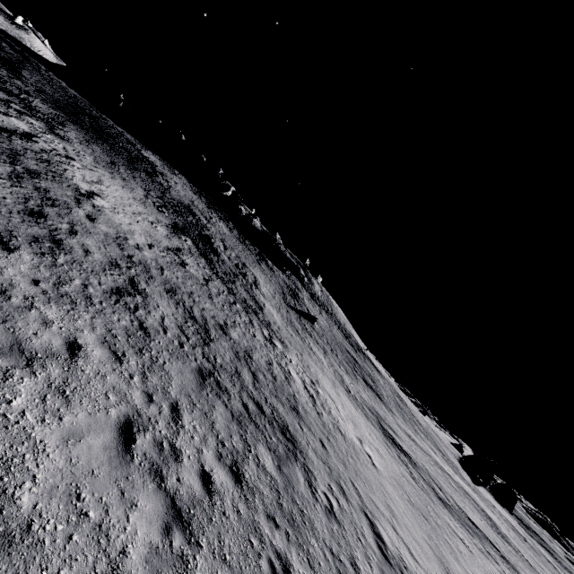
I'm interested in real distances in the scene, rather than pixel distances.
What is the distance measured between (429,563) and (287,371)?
33.9 feet

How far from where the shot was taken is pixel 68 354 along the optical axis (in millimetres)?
6086

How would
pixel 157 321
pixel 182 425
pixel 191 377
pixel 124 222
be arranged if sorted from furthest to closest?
pixel 124 222 → pixel 157 321 → pixel 191 377 → pixel 182 425

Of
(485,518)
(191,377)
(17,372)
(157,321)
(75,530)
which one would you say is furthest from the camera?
(485,518)

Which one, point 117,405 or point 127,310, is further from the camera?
point 127,310

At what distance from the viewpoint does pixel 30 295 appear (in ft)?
22.0

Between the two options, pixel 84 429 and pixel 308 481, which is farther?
pixel 308 481

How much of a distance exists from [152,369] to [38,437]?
11.9ft

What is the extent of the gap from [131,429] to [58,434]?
1368mm

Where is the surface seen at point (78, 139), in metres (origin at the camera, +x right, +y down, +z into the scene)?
(-18.22, -12.89, 25.08)

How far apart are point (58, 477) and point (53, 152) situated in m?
20.5

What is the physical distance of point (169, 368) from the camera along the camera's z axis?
8.61m

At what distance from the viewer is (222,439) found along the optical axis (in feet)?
25.3

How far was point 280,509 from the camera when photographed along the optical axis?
23.5 feet

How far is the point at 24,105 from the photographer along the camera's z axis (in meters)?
21.1

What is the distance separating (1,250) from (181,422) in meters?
6.26

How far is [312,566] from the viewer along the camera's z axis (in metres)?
6.42

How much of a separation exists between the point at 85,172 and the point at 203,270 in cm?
992

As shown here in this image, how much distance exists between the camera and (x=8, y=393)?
4.50 m

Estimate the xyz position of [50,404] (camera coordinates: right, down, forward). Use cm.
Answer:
(-402, 199, 489)

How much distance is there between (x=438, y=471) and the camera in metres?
32.2

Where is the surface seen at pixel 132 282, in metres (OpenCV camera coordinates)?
(-6.23, -0.16, 11.56)

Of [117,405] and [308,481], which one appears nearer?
[117,405]
